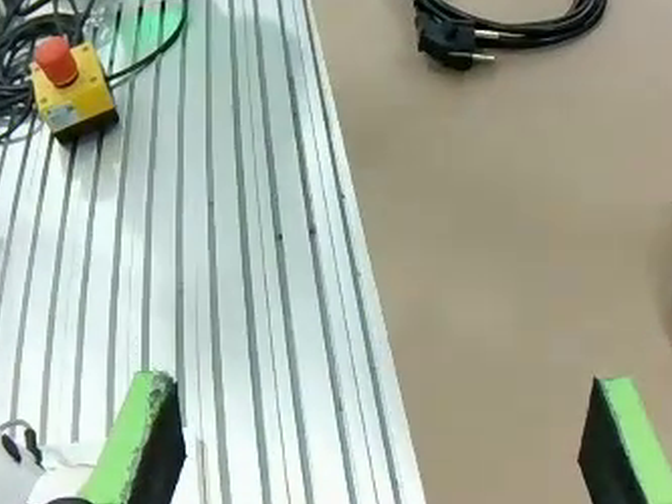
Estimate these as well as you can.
Input: Tell me how far into the scene pixel 406,89 sits, measured from the camera. Give it in cm. Number only.
Output: 50.0
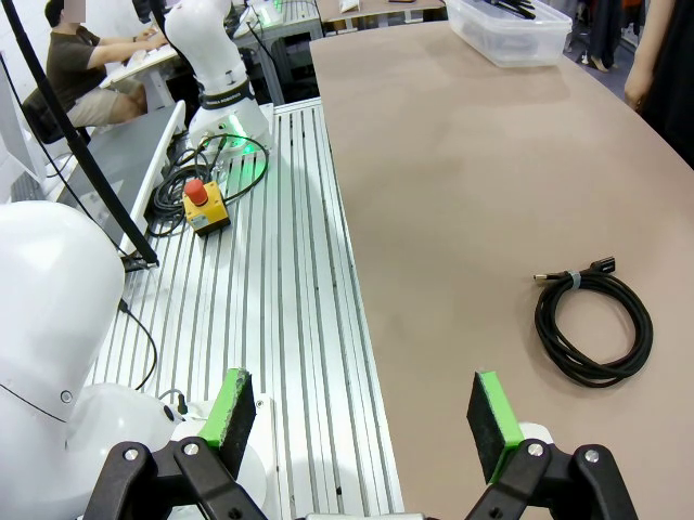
Input: Tell me how far into the scene pixel 341,255 sits, measured from the camera. Give it in cm. Number only.
Output: 65.1
